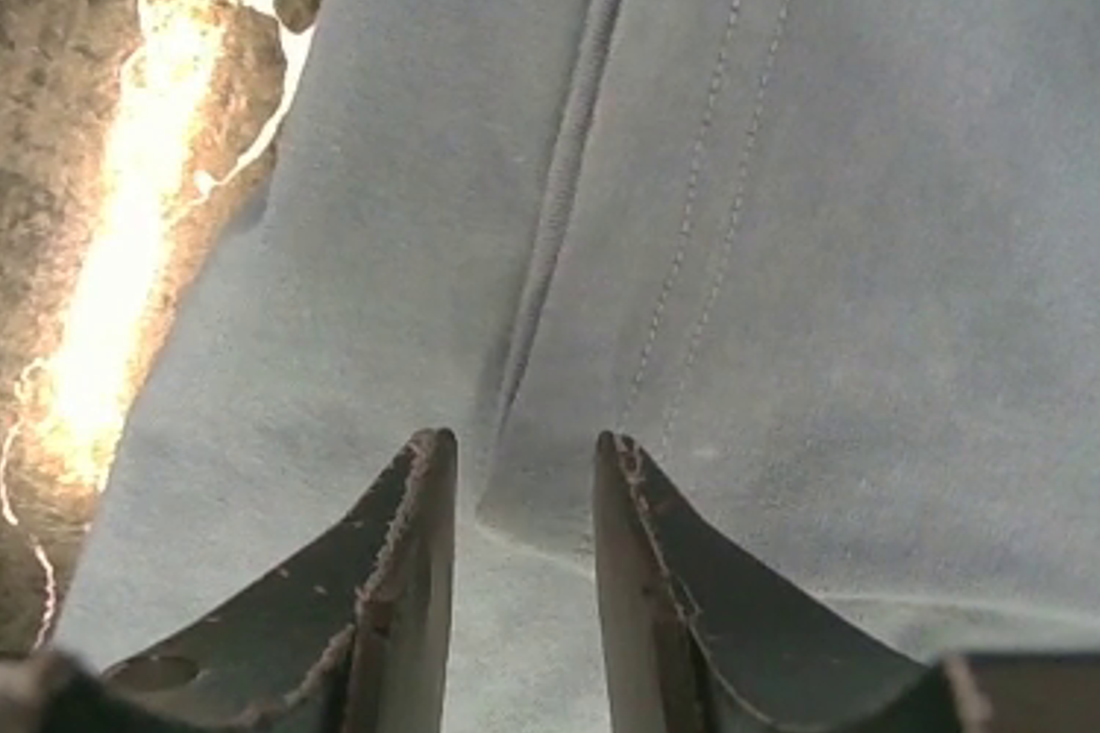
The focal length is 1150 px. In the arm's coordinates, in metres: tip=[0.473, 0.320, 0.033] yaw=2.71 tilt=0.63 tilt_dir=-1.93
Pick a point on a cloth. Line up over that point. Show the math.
Cloth: pixel (884, 71)
Going straight down, the gripper lands at: (524, 436)
Gap right in the picture ≈ 0.045 m
Gap up in the picture ≈ 0.049 m
Picture right, in the arm's axes = (cos(yaw), sin(yaw)) = (cos(2.71), sin(2.71)) = (-0.908, 0.418)
Picture up, in the arm's axes = (-sin(yaw), cos(yaw)) = (-0.418, -0.908)
Move = gap right × picture right + gap up × picture up = 0.045 × (-0.908, 0.418) + 0.049 × (-0.418, -0.908) = (-0.061, -0.026) m
Target = tip + move = (0.473, 0.320) + (-0.061, -0.026) = (0.412, 0.294) m
Length of the move = √((-0.061)² + (-0.026)²) = 0.066 m
Lined up already (within 0.02 m)? 0.066 ≥ 0.02, so no
